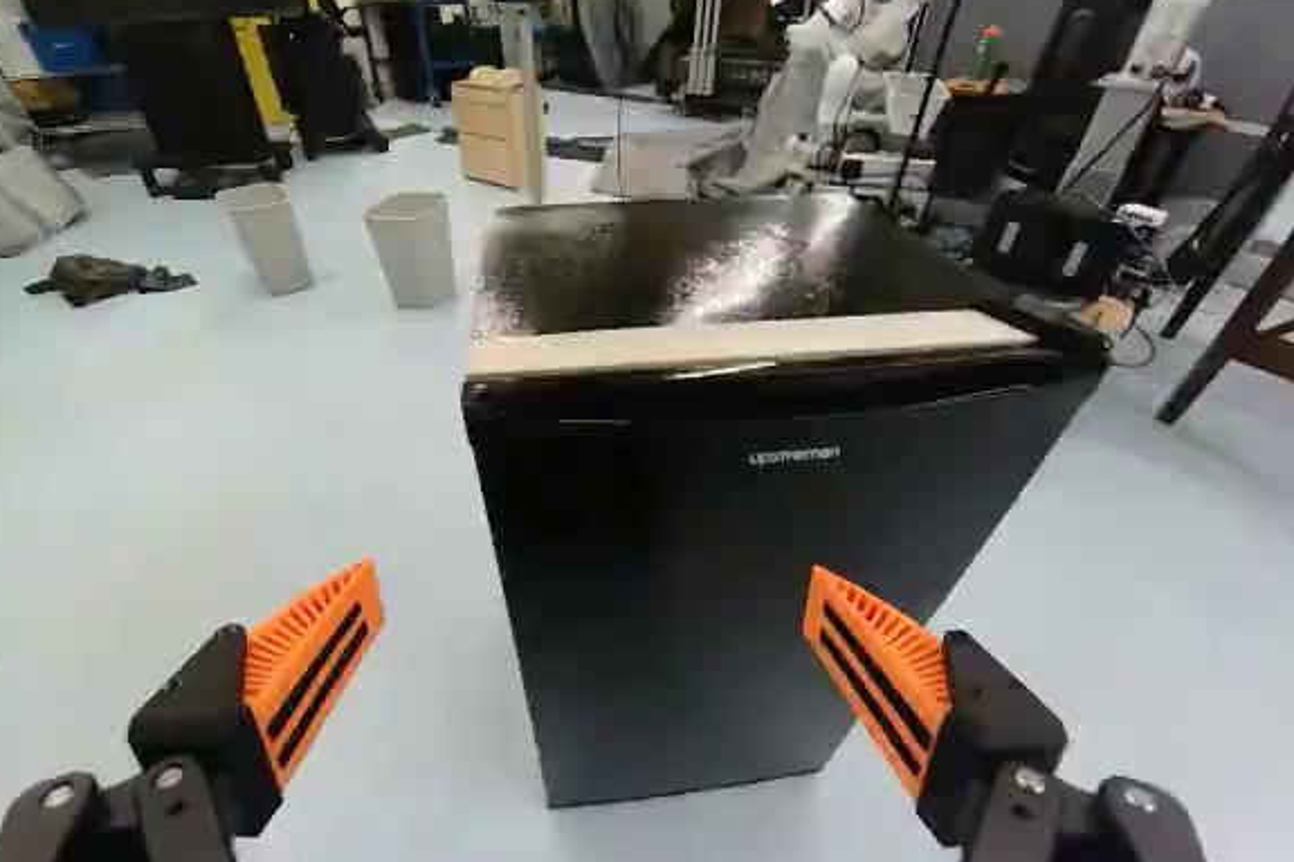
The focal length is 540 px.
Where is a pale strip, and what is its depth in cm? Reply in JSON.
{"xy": [758, 344], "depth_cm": 40.7}
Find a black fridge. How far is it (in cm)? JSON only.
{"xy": [643, 268], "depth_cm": 52.1}
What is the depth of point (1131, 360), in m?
1.99
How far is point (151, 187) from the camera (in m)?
3.81
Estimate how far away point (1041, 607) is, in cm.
118.1
